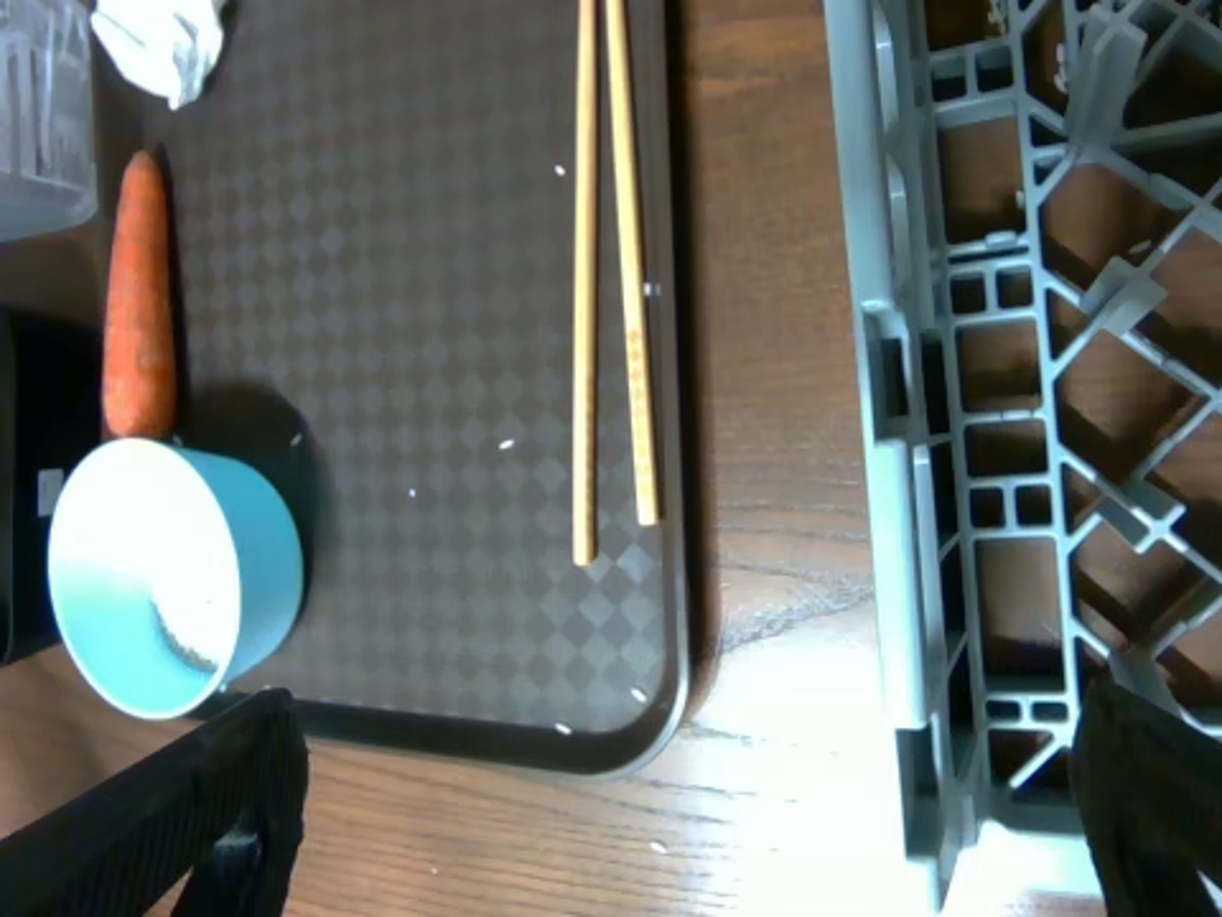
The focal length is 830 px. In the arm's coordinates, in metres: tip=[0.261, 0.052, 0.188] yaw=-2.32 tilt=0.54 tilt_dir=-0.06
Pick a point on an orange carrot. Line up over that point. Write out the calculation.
Orange carrot: pixel (138, 347)
Spot straight below the gripper: (906, 546)
Gap right in the picture ≈ -0.345 m
Gap up in the picture ≈ 0.075 m
Picture right, in the arm's axes = (cos(yaw), sin(yaw)) = (cos(-2.32), sin(-2.32)) = (-0.681, -0.732)
Picture up, in the arm's axes = (-sin(yaw), cos(yaw)) = (0.732, -0.681)
Move = gap right × picture right + gap up × picture up = -0.345 × (-0.681, -0.732) + 0.075 × (0.732, -0.681) = (0.290, 0.201) m
Goal = tip + move = (0.261, 0.052) + (0.290, 0.201) = (0.551, 0.253) m
Length of the move = √(0.290² + 0.201²) = 0.353 m
Lined up to begin with (within 0.02 m)? 0.353 ≥ 0.02, so no
